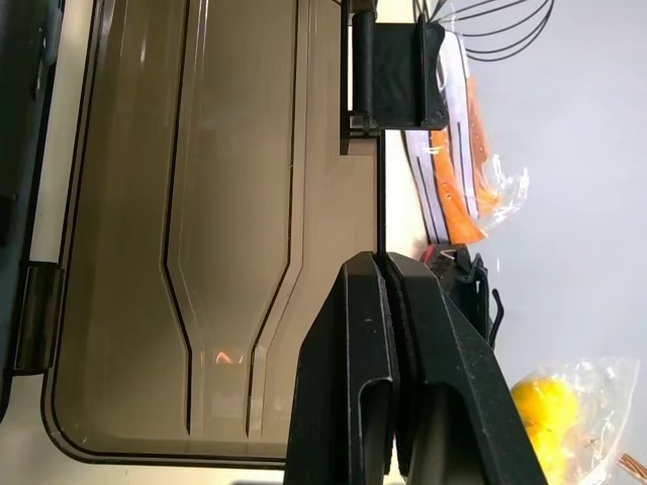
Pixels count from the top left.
Operator: Of the point at column 363, row 312 and the lid at column 202, row 231, which sits deeper in the scene?
a) the lid at column 202, row 231
b) the point at column 363, row 312
Robot: a
Operator: What depth would a depth sensor at the camera report for the point at column 20, row 297?
a) 22 centimeters
b) 12 centimeters
c) 69 centimeters
d) 39 centimeters
Robot: b
Operator: Find the distance between the point at column 53, row 89 and the camera.
a) 8 centimeters
b) 23 centimeters
c) 5 centimeters
d) 13 centimeters
Robot: d
Operator: the depth at the point at column 58, row 72?
a) 24 centimeters
b) 13 centimeters
Robot: b
